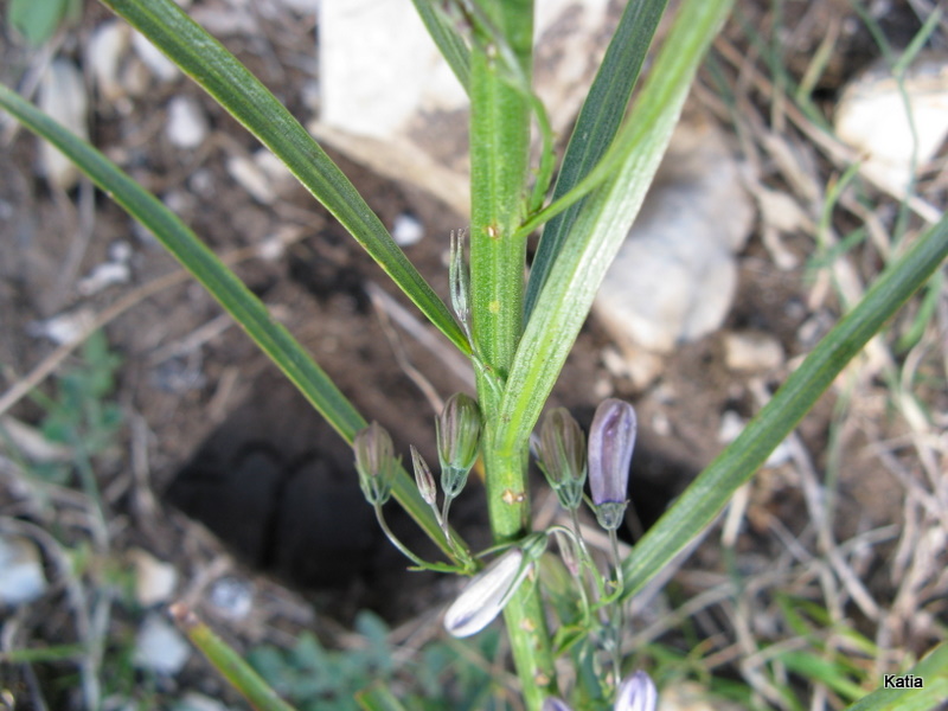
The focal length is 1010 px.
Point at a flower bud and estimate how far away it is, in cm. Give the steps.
Position in the image: (610, 460)
Opposite edges: (607, 529), (614, 398)
Apparent span = √((614 - 607)² + (529 - 398)²) = 131 px
Actual span ≈ 1.8 cm
Depth = focal length · actual span / apparent span = 1010 · 1.8 / 131 = 13.9 cm
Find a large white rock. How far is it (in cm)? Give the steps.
Position in the image: (679, 248)
Opposite edges: (644, 347), (719, 132)
Apparent span = √((719 - 644)² + (347 - 132)²) = 228 px
Actual span ≈ 5.8 cm
Depth = focal length · actual span / apparent span = 1010 · 5.8 / 228 = 25.7 cm
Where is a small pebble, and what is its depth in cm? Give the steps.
Position in the image: (62, 326)
Opposite edges: (27, 333), (94, 318)
Apparent span = √((94 - 27)² + (333 - 318)²) = 69 px
Actual span ≈ 1.7 cm
Depth = focal length · actual span / apparent span = 1010 · 1.7 / 69 = 24.9 cm
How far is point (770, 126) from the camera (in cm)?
27.0
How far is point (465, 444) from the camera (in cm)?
13.2
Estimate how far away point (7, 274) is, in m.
0.257
